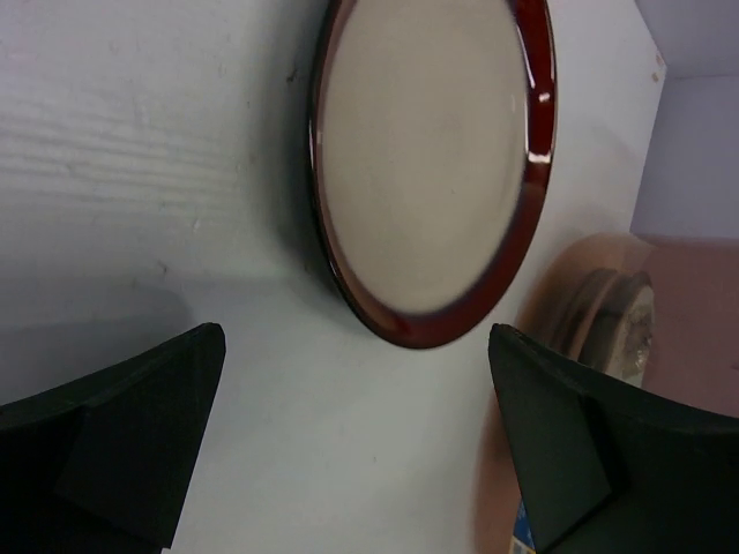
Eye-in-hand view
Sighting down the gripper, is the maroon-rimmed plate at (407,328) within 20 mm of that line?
Nope
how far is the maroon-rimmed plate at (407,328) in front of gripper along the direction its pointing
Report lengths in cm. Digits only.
3.1
